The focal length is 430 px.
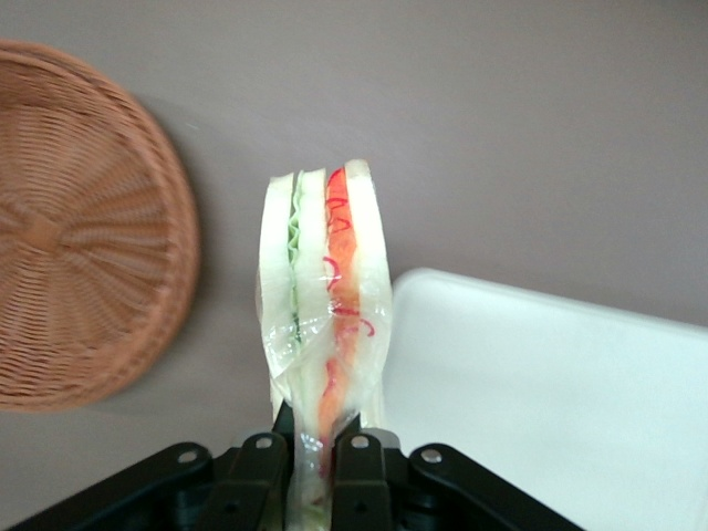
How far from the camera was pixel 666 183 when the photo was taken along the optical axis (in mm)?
393

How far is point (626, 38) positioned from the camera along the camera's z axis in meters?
0.376

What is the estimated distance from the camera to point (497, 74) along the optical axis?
14.91 inches

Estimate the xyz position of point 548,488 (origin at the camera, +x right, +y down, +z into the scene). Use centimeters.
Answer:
(19.2, 21.8, 42.9)

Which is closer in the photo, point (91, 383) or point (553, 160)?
point (91, 383)

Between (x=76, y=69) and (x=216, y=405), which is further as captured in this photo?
(x=216, y=405)

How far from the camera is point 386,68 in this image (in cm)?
37.7

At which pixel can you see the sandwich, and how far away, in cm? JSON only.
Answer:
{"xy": [322, 299], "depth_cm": 14.9}

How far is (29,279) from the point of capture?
15.03 inches

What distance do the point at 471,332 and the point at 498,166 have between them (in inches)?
6.12

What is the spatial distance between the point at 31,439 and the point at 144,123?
0.330 m

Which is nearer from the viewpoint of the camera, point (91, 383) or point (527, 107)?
point (91, 383)

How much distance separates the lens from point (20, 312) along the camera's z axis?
1.267ft

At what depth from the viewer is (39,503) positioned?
1.391 ft

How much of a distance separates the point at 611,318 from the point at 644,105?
7.71 inches

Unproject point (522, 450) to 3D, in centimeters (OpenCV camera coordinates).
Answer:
(16.4, 17.8, 42.3)

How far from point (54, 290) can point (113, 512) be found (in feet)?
1.208

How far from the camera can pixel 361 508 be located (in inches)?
3.34
